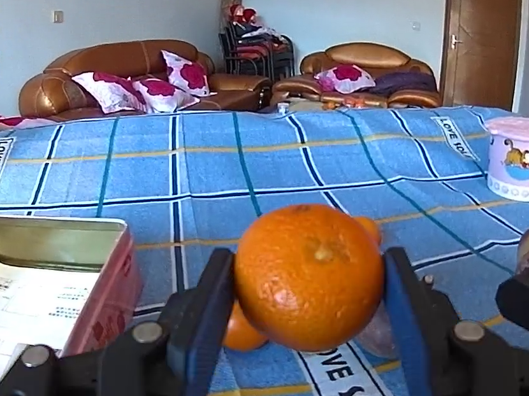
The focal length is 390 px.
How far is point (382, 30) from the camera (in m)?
4.122
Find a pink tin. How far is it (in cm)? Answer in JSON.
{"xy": [522, 144], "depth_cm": 39.7}
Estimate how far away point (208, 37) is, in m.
4.169
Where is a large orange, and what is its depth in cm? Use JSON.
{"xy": [306, 265], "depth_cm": 10.2}
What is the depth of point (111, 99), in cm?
210.4
